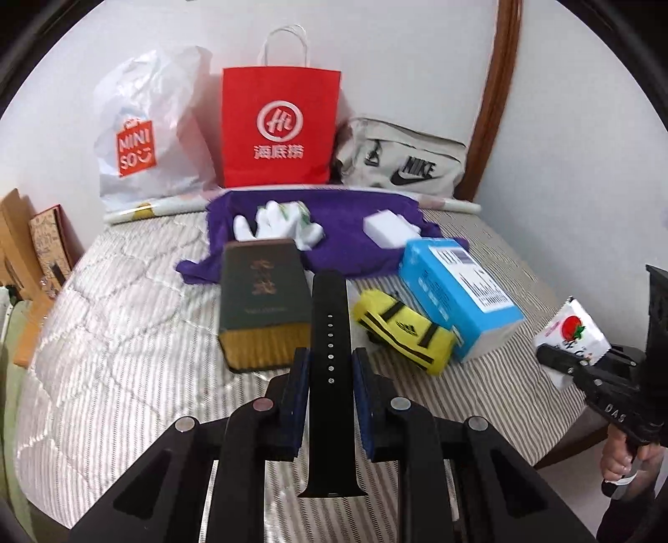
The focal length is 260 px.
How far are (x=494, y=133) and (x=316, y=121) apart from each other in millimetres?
567

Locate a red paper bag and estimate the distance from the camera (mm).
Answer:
(279, 125), 412 mm

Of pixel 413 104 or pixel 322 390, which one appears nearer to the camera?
pixel 322 390

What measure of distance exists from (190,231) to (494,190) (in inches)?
31.97

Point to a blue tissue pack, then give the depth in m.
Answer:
(459,292), 0.242 m

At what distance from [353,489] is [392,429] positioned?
0.048m

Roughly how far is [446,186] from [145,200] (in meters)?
0.662

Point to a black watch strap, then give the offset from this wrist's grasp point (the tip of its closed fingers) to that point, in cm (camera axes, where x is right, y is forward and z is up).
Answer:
[329,321], offset (0.0, 0.4, 1.9)

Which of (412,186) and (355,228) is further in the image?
(412,186)

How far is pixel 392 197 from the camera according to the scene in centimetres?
47.9

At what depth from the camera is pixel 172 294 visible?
0.880 ft

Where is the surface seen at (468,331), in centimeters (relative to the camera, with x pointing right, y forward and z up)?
(13.5, 22.2, -3.9)

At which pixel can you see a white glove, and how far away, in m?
[271,225], 0.309 m

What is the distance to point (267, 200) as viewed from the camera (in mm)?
422

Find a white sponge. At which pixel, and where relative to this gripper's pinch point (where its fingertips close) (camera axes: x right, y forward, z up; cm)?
[385, 227], offset (8.3, 23.3, 12.7)

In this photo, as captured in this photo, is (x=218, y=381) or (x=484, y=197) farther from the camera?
(x=484, y=197)

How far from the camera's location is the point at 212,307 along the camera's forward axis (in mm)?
264

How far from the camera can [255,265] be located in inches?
8.89

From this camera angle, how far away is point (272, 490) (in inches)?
5.60

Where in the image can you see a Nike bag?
(401, 163)

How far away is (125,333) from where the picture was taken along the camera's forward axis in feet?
0.708

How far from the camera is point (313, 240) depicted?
341 mm

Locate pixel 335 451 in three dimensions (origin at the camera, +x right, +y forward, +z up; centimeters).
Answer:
(0.3, 9.7, -7.0)
